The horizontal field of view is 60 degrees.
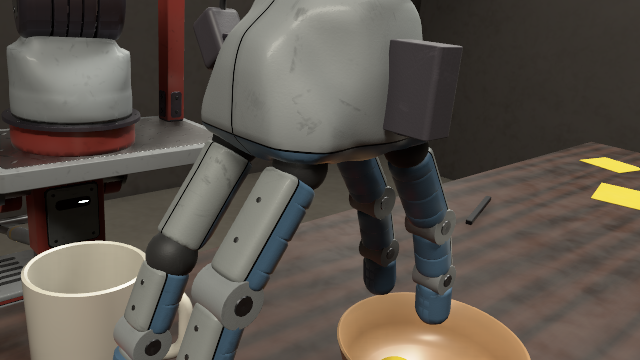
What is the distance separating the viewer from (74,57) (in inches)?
27.63

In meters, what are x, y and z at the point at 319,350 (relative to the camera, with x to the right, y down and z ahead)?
(0.000, 0.155, 0.501)

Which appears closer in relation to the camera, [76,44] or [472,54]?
[76,44]

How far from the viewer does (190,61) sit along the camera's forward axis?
9.478ft

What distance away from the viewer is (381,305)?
19.46 inches

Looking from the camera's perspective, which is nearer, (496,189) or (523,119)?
(496,189)

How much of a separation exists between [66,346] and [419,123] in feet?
1.074

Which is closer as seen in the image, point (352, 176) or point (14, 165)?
point (352, 176)

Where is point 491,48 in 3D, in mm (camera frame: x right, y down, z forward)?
(1021, -783, 3285)

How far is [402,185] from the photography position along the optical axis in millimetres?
237

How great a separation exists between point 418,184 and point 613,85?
3024 mm

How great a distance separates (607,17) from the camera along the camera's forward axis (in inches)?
110.41

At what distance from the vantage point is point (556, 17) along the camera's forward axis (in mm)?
2986

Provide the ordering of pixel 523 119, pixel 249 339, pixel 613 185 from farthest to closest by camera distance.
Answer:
pixel 523 119 → pixel 613 185 → pixel 249 339

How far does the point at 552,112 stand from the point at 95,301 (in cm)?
310.0

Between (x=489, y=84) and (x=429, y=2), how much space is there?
68.2 cm

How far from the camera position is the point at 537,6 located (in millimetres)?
3050

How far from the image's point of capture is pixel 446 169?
3647 millimetres

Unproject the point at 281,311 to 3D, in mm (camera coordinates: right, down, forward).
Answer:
(-39, 133, 558)

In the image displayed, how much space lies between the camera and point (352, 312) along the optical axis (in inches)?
18.47

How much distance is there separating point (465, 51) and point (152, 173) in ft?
6.572

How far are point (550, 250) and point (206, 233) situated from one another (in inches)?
26.36

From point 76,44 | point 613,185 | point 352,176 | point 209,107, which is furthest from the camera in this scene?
point 613,185
